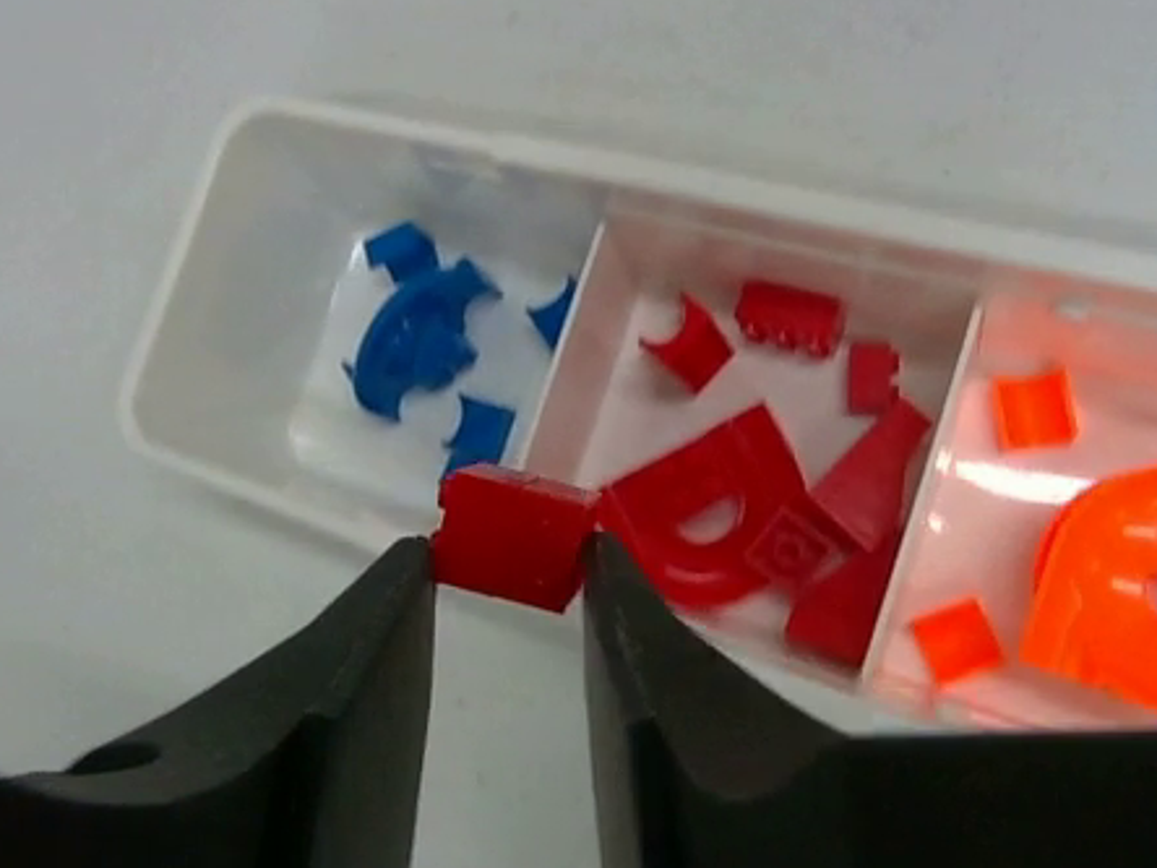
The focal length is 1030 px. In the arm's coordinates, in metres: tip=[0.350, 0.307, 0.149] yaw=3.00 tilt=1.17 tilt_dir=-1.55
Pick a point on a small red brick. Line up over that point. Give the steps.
Small red brick: pixel (517, 530)
Going straight down, the gripper lands at: (508, 557)
Error right in the picture: about 0.004 m
Error up in the picture: about 0.003 m
Picture right, in the arm's axes = (cos(yaw), sin(yaw)) = (cos(3.00), sin(3.00)) = (-0.990, 0.141)
Picture up, in the arm's axes = (-sin(yaw), cos(yaw)) = (-0.141, -0.990)
Move = error right * picture right + error up * picture up = 0.004 * (-0.990, 0.141) + 0.003 * (-0.141, -0.990) = (-0.004, -0.002) m
Goal = tip + move = (0.350, 0.307) + (-0.004, -0.002) = (0.346, 0.305) m
Length of the move = sqrt((-0.004)^2 + (-0.002)^2) = 0.004 m
Already lined up (within 0.02 m)? 0.004 < 0.02, so yes
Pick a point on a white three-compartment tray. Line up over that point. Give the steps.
White three-compartment tray: pixel (264, 123)
Going straight down, the gripper lands at: (508, 557)
Error right in the picture: about -0.095 m
Error up in the picture: about 0.125 m
Picture right, in the arm's axes = (cos(yaw), sin(yaw)) = (cos(3.00), sin(3.00)) = (-0.990, 0.141)
Picture up, in the arm's axes = (-sin(yaw), cos(yaw)) = (-0.141, -0.990)
Move = error right * picture right + error up * picture up = -0.095 * (-0.990, 0.141) + 0.125 * (-0.141, -0.990) = (0.076, -0.137) m
Goal = tip + move = (0.350, 0.307) + (0.076, -0.137) = (0.426, 0.170) m
Length of the move = sqrt(0.076^2 + (-0.137)^2) = 0.157 m
Already lined up (within 0.02 m)? 0.157 >= 0.02, so no
